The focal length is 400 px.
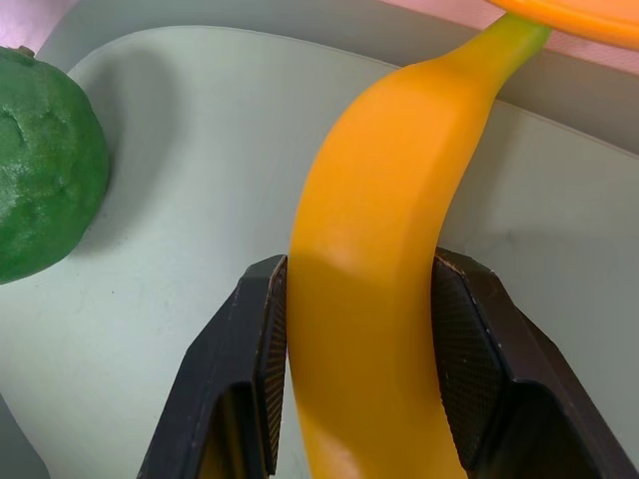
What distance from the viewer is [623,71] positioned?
0.294 ft

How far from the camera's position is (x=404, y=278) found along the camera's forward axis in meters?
0.08

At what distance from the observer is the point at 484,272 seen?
0.08 m

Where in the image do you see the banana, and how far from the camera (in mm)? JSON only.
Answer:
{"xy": [375, 299], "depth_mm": 81}

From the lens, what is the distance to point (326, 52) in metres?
0.12

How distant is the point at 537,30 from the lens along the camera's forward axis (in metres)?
0.09

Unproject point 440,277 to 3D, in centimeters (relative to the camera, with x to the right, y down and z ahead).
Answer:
(2.7, 0.8, 8.5)

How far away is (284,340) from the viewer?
0.08 metres

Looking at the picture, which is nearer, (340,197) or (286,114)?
(340,197)

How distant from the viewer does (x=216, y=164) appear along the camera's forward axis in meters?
0.13

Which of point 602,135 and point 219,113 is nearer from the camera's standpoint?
point 602,135

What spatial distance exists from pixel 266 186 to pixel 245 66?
0.131 ft

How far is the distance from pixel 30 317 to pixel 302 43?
0.460ft

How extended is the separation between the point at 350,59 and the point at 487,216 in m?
0.06

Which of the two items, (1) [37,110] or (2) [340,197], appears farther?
(1) [37,110]

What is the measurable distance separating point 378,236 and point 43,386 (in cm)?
14.3

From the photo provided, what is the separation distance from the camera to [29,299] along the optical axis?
5.79 inches

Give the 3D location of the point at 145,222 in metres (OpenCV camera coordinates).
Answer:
(-0.058, -0.006, 0.133)
